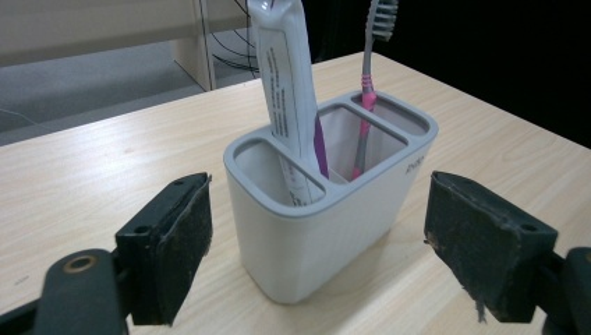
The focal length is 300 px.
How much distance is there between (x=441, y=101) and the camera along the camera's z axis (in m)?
0.481

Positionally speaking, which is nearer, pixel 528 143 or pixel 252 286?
pixel 252 286

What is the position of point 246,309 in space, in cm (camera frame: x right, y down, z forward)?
(-3.7, 10.5, 22.5)

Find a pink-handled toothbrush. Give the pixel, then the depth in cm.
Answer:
(367,84), 23.7 cm

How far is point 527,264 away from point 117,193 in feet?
1.074

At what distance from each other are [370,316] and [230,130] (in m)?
0.270

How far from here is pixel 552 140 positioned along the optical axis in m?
0.416

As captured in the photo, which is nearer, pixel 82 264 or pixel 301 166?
pixel 82 264

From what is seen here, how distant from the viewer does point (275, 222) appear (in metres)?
0.157

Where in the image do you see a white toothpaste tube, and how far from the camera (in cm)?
(286,91), 16.8 cm

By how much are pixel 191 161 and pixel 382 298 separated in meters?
0.241

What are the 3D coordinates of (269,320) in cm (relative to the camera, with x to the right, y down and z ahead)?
(-1.9, 11.1, 22.0)

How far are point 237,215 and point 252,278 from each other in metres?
0.075

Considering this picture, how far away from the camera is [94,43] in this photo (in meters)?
1.280

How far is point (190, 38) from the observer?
163.1 cm

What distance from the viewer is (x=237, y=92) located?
1.532 ft

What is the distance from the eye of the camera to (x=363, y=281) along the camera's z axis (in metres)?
0.248

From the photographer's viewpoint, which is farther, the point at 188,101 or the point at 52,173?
the point at 188,101

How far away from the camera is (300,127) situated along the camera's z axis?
181 mm
